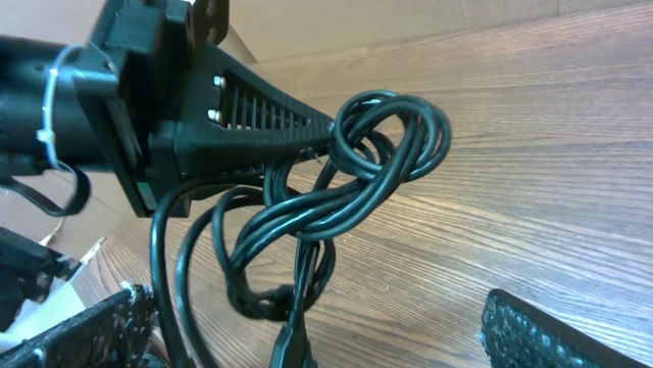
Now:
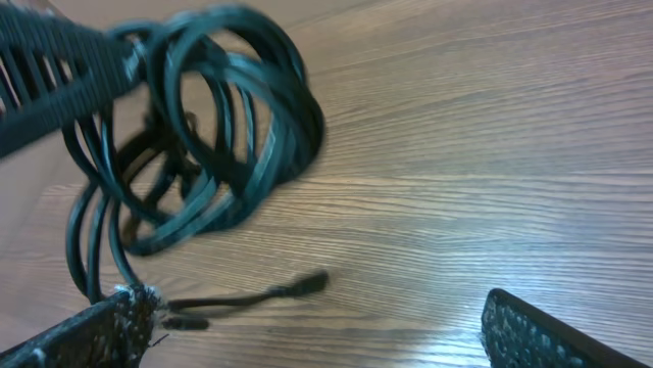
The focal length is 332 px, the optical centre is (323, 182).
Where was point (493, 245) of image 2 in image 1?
[636, 324]
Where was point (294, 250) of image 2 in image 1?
[391, 265]
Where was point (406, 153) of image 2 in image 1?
[535, 193]
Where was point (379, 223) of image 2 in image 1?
[490, 260]
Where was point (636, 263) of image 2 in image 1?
out of view
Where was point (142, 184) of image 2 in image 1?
hidden
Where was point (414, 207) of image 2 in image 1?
[536, 253]
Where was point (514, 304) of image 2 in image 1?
on the gripper
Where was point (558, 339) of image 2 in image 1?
on the gripper
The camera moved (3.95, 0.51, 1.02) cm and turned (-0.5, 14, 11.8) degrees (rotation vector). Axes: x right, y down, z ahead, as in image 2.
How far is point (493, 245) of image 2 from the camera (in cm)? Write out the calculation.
In image 1: (636, 324)
Lens distortion: small
Corrected for the turn = (636, 324) rotated by (0.5, -14, -11.8) degrees = (526, 249)
Disparity in x = 526 - 493 = 33 px
Pixels from centre = 526 - 323 = 203 px
Depth = (focal length · move right - pixels from centre · move ahead) / disparity = (332 · 3.95 - 203 · 1.02) / 33 = (1311.4 - 207.06) / 33 = 1104.34 / 33 = 33.5 cm
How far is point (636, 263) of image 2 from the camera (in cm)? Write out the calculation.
In image 1: out of view, so can't triangulate
Depth ≈ 27.1 cm
